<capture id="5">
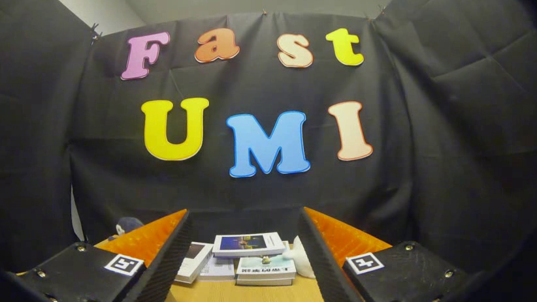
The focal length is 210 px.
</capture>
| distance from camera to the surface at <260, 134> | 38 inches. |
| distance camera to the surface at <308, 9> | 69 inches. |
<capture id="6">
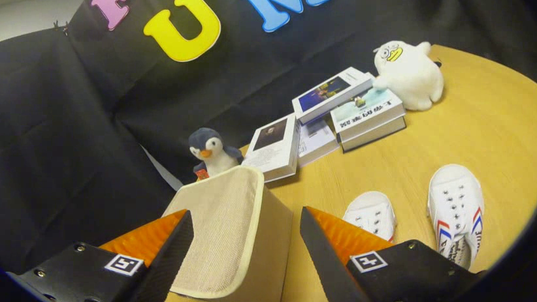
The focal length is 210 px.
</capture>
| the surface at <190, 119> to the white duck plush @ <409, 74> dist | 36 inches. |
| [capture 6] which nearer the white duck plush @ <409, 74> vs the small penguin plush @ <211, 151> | The white duck plush. |
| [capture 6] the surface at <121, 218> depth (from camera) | 31 inches. |
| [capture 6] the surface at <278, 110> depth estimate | 36 inches. |
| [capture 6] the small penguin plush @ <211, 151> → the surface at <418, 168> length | 21 inches. |
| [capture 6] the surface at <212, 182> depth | 15 inches. |
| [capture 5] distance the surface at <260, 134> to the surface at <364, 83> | 24 inches. |
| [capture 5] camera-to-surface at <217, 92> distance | 38 inches. |
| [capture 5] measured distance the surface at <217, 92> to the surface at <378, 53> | 36 inches. |
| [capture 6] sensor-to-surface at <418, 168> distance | 13 inches. |
